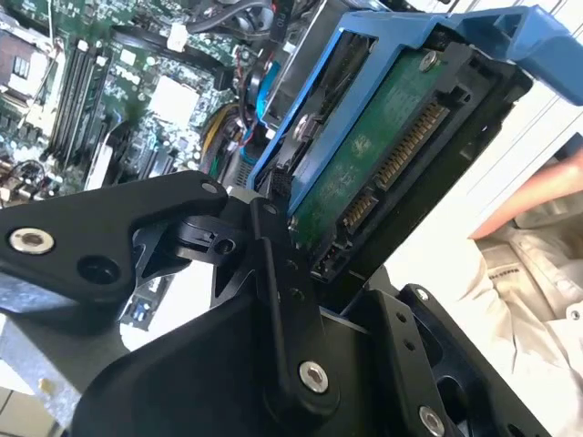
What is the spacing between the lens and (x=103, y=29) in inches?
14.44

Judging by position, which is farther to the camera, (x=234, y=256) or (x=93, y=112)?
(x=93, y=112)

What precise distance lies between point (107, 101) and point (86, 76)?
0.106 ft

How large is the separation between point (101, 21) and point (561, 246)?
842 millimetres

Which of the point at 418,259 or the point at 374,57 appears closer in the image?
the point at 374,57

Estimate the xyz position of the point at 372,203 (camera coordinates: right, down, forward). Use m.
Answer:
(0.023, -0.004, 0.103)

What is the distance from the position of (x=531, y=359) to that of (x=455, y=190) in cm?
28.1

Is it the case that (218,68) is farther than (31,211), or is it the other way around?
(218,68)

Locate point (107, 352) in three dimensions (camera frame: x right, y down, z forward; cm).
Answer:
(-3.2, 2.4, 6.3)

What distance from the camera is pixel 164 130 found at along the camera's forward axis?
0.423 m

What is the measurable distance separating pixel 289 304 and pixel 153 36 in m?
0.262

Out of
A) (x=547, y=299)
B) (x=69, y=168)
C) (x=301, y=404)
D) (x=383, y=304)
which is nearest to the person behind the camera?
(x=301, y=404)

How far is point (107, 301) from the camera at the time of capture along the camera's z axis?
0.062m

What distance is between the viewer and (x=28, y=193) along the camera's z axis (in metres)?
0.448

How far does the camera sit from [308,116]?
16.4cm

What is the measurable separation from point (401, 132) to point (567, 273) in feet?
2.181

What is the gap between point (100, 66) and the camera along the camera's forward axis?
0.368m

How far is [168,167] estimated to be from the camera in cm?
43.8

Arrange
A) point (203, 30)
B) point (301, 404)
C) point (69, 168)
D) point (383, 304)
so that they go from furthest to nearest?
point (69, 168)
point (203, 30)
point (383, 304)
point (301, 404)

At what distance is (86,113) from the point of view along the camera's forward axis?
393 millimetres

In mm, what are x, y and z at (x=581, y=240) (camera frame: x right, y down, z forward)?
(598, 47, 733)

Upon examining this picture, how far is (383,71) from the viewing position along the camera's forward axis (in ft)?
0.379

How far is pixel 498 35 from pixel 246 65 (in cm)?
33.7
